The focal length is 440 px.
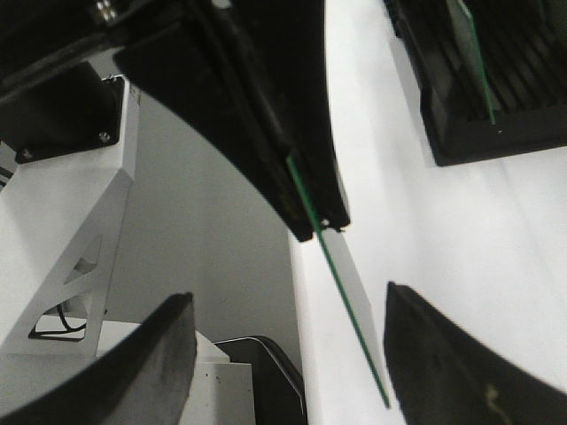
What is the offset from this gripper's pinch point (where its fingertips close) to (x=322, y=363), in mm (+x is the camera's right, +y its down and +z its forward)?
(20, 60, 133)

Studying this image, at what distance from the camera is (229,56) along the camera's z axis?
102 millimetres

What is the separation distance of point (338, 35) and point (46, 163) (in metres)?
0.278

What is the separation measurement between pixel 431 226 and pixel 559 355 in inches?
3.77

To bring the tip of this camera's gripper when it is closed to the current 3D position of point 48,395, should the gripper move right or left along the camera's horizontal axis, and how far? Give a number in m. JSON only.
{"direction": "left", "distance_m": 0.041}

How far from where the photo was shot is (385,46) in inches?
14.59

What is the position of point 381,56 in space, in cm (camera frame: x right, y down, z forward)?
(8.4, -12.2, 36.6)

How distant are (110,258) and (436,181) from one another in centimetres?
30.2

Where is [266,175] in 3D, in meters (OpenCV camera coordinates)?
(-0.004, -0.007, 0.119)

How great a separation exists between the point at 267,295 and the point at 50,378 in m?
0.689

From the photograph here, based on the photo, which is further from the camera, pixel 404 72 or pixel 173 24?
pixel 404 72

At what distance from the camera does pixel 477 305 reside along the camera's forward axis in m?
0.250

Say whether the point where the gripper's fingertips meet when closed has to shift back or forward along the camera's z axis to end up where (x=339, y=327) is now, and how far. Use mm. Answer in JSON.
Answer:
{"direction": "forward", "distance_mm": 141}

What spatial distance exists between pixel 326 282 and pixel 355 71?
0.607ft

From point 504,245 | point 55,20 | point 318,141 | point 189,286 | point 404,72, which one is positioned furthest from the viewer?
point 189,286

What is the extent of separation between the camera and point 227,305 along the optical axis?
111.1cm

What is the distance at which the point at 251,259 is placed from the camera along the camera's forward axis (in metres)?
1.165

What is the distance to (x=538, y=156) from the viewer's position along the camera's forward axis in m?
0.291

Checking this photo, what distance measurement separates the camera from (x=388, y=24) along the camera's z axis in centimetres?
38.3

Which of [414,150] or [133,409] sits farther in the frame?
[414,150]

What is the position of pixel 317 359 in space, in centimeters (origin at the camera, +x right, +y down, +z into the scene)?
(2.1, 9.0, 25.1)

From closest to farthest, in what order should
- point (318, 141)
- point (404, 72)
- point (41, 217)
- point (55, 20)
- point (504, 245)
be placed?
point (55, 20) < point (318, 141) < point (504, 245) < point (404, 72) < point (41, 217)

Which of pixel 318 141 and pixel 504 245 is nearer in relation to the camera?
pixel 318 141

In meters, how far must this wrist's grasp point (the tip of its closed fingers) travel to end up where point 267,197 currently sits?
0.035

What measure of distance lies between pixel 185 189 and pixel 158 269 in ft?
0.866

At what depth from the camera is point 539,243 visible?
0.261 meters

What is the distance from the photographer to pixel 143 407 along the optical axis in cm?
7.9
